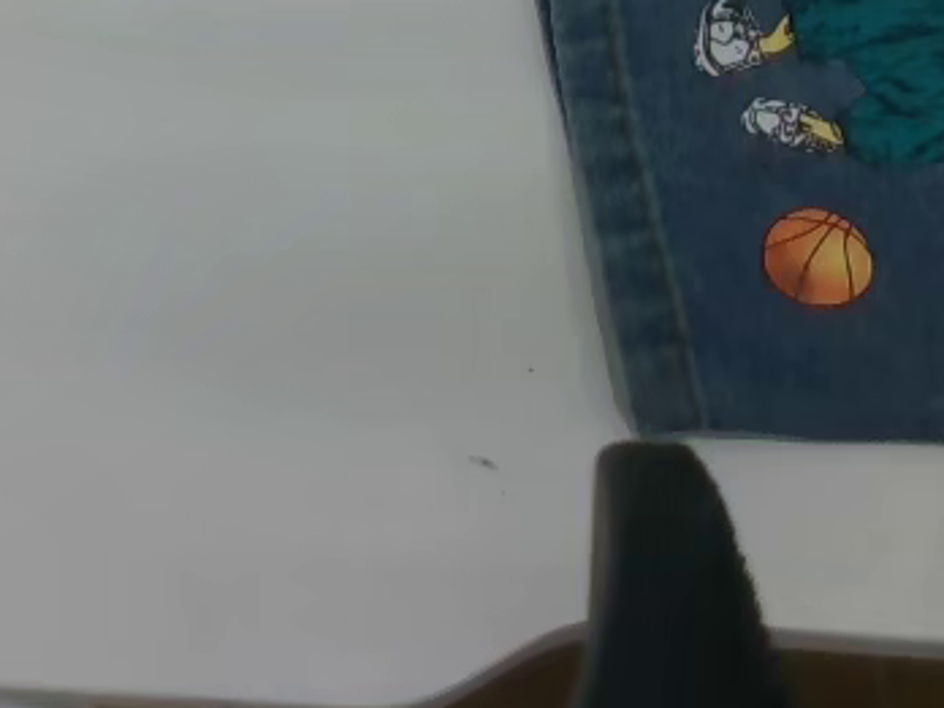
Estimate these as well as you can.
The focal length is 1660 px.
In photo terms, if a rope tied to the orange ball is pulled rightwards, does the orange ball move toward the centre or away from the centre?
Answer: Away from the centre
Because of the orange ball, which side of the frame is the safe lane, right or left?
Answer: Left
